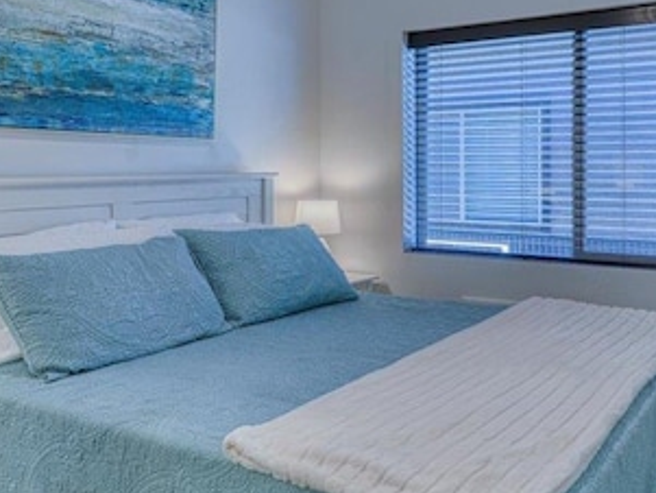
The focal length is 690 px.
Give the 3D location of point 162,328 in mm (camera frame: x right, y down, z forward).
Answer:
(-505, 245, 2323)

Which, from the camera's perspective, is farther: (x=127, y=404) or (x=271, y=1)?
(x=271, y=1)

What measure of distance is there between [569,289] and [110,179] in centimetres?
209

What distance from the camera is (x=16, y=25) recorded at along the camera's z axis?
8.63 ft

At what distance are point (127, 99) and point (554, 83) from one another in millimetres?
1962

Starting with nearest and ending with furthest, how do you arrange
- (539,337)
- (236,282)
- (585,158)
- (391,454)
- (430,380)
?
(391,454) → (430,380) → (539,337) → (236,282) → (585,158)

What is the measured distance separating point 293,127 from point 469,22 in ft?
3.76

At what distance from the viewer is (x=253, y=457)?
1.45 m

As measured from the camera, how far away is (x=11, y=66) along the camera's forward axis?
2.64 metres

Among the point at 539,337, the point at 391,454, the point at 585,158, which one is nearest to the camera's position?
the point at 391,454

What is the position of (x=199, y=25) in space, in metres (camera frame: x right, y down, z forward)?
(-0.60, -1.05, 3.27)

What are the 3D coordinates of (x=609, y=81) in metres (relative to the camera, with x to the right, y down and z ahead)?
(1.32, -0.77, 3.01)

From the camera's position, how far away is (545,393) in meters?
1.66

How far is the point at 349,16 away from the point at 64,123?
5.67 feet

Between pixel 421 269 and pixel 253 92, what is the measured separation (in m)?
1.29

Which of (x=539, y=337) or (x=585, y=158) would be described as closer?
(x=539, y=337)

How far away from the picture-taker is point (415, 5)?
3.56 meters

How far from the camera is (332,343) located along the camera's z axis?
7.62ft

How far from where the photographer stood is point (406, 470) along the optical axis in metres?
1.30

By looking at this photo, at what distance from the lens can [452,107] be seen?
3616mm

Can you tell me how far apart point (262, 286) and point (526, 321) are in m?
0.99

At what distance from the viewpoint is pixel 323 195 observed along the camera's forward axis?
4.09 metres

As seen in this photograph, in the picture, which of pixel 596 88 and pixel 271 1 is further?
pixel 271 1
